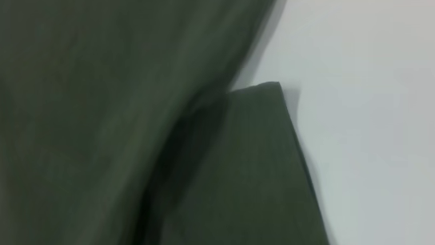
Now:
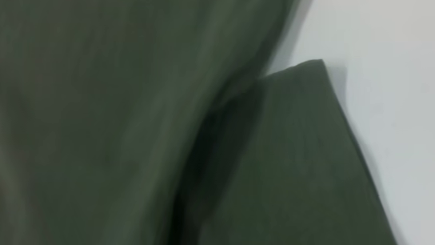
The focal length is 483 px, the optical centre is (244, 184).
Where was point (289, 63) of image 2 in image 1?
[251, 82]
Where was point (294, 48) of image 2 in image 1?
[257, 69]
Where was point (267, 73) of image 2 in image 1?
[232, 89]
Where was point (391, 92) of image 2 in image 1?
[335, 115]
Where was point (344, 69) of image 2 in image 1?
[298, 91]
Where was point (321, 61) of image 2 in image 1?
[278, 83]
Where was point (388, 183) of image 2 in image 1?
[326, 192]
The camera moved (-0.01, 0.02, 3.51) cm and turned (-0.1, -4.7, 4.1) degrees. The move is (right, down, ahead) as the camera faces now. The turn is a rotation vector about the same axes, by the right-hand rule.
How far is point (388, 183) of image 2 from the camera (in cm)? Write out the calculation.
In image 1: (326, 192)
Lens distortion: small
Corrected for the turn = (326, 192) rotated by (0.1, 4.7, -4.1) degrees = (368, 184)
Shift in x = 368 − 388 = -20 px
Pixels from centre = 368 − 244 = 124 px
Depth = (focal length × move right − pixels from centre × move ahead) ÷ shift = (483 × (-0.01) − 124 × 3.51) ÷ (-20) = (-4.83 − 435.24) ÷ (-20) = -440.07 ÷ (-20) = 22.0 cm
